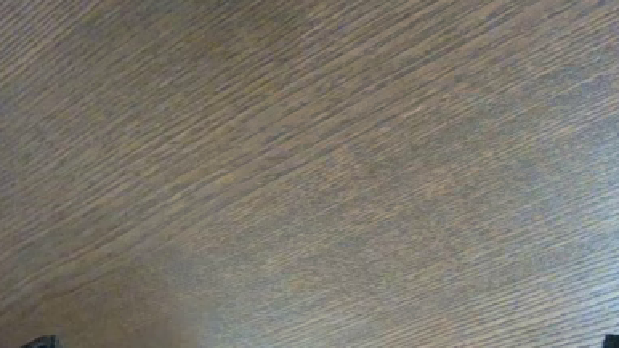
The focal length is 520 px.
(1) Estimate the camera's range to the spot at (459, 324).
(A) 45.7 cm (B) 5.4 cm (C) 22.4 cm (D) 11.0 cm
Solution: (C)
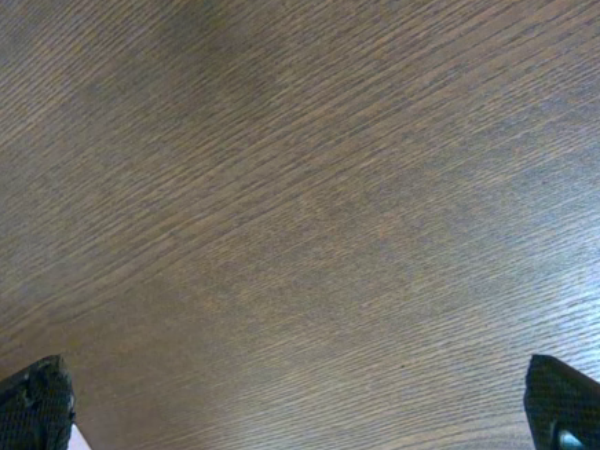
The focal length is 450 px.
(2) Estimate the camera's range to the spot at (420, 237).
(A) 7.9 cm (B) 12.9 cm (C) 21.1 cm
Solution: (C)
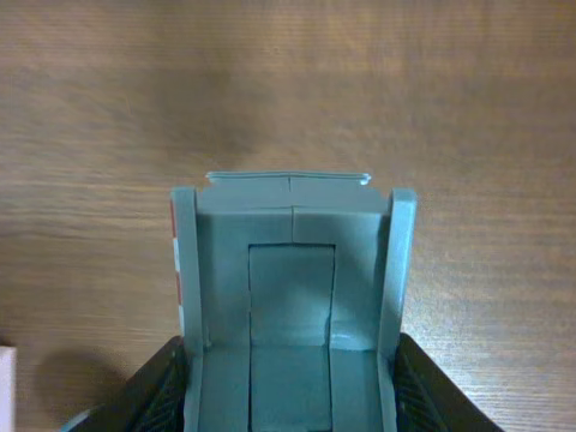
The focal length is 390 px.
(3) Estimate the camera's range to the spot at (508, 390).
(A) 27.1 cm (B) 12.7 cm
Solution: (A)
